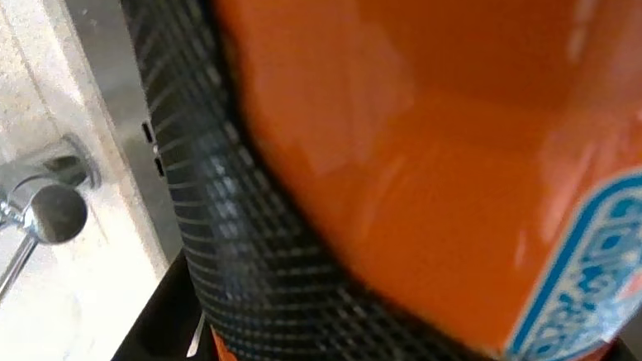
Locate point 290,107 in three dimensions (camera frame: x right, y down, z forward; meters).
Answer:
(-0.003, -0.007, 0.054)

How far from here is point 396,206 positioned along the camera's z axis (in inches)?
2.23

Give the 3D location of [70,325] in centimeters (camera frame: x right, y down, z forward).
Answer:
(-25.9, 15.1, 53.8)

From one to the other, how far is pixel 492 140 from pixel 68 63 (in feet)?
1.330

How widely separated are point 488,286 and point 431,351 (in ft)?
0.037

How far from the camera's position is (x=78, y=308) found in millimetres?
542

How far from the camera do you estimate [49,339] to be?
20.65 inches

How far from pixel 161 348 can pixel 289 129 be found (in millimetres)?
55

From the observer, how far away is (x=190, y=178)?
0.065m

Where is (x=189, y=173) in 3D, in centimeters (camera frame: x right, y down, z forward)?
(-1.6, -0.1, 6.5)

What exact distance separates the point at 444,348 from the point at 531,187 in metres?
0.023

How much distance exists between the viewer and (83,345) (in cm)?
55.3

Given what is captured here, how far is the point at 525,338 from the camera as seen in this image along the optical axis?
0.065 m

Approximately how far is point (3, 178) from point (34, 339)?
0.660 feet

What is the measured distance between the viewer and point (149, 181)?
0.447 m

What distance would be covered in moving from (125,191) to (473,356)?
1.376 feet

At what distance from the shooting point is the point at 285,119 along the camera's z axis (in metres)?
0.055

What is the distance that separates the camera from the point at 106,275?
0.543 metres
